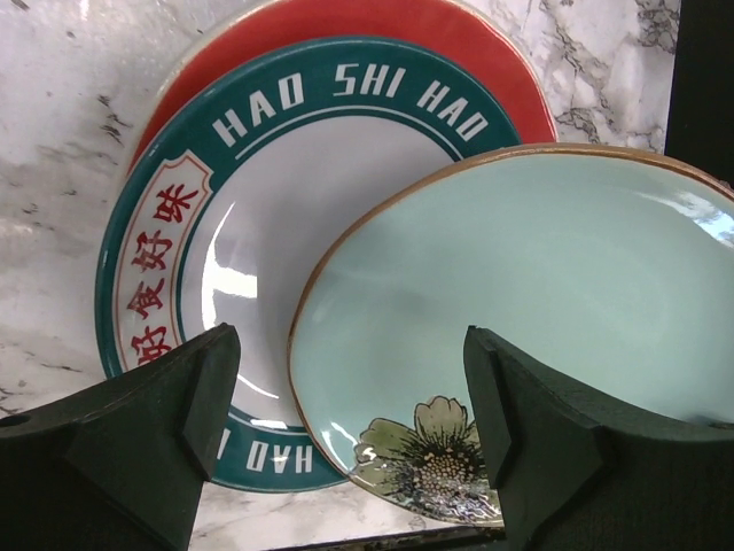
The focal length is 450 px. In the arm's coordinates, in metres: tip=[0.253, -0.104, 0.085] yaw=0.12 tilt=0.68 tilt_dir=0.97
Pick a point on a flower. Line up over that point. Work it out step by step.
Flower: pixel (427, 467)
Spot straight below the gripper: (321, 309)
Error right in the picture ≈ 0.042 m
Error up in the picture ≈ -0.085 m
Picture right, in the arm's axes = (cos(yaw), sin(yaw)) = (cos(0.12), sin(0.12)) = (0.993, 0.120)
Picture up, in the arm's axes = (-sin(yaw), cos(yaw)) = (-0.120, 0.993)
Move = error right × picture right + error up × picture up = 0.042 × (0.993, 0.120) + (-0.085) × (-0.120, 0.993) = (0.052, -0.079) m
Target = tip + move = (0.253, -0.104) + (0.052, -0.079) = (0.305, -0.183) m
Length of the move = √(0.052² + (-0.079)²) = 0.095 m
Lined up before moving (within 0.02 m)? 0.095 ≥ 0.02, so no
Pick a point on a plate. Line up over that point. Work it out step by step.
Plate: pixel (314, 131)
Spot straight below the gripper: (321, 309)
Error right in the picture ≈ 0.010 m
Error up in the picture ≈ 0.062 m
Picture right, in the arm's axes = (cos(yaw), sin(yaw)) = (cos(0.12), sin(0.12)) = (0.993, 0.120)
Picture up, in the arm's axes = (-sin(yaw), cos(yaw)) = (-0.120, 0.993)
Move = error right × picture right + error up × picture up = 0.010 × (0.993, 0.120) + 0.062 × (-0.120, 0.993) = (0.002, 0.063) m
Target = tip + move = (0.253, -0.104) + (0.002, 0.063) = (0.255, -0.041) m
Length of the move = √(0.002² + 0.063²) = 0.063 m
Lined up before moving (within 0.02 m)? 0.063 ≥ 0.02, so no
